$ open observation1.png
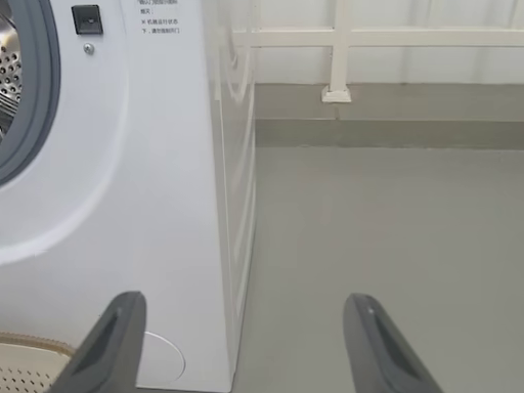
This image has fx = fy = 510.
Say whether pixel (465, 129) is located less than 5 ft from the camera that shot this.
yes

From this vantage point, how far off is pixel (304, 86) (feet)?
5 ft

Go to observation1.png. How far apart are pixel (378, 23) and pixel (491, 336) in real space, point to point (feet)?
3 ft

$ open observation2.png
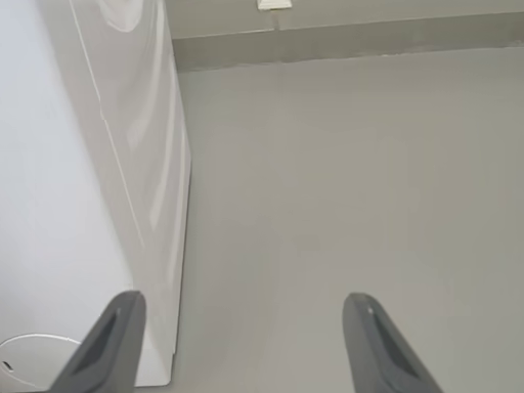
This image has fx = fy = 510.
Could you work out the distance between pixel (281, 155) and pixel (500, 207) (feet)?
1 ft

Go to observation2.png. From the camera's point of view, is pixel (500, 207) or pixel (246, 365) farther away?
pixel (500, 207)

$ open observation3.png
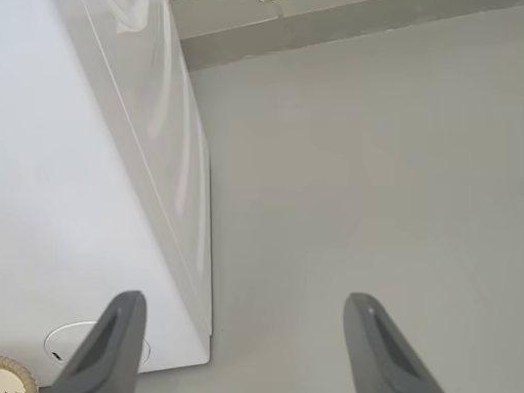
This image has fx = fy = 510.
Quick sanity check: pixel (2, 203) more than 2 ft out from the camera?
no

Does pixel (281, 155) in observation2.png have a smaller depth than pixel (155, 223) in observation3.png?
no

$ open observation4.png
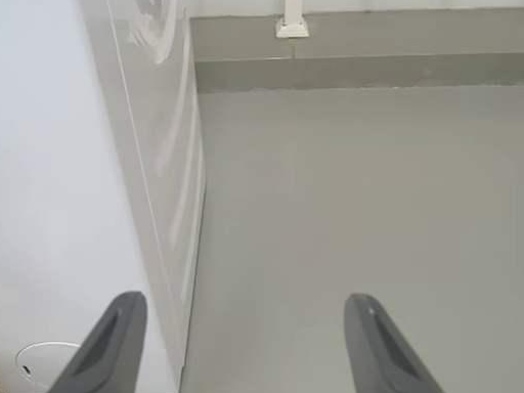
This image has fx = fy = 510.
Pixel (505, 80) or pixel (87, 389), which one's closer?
pixel (87, 389)

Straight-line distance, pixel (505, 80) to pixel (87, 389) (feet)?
4 ft

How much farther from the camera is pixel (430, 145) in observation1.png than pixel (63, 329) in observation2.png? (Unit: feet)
3 ft

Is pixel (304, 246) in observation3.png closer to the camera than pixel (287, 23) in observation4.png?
yes

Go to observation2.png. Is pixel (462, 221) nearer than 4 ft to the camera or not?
yes

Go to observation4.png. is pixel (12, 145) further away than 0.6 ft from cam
yes

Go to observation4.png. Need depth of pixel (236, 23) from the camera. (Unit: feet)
4 ft

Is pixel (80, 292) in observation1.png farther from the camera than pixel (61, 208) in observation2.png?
yes

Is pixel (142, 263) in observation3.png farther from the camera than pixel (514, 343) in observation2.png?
no

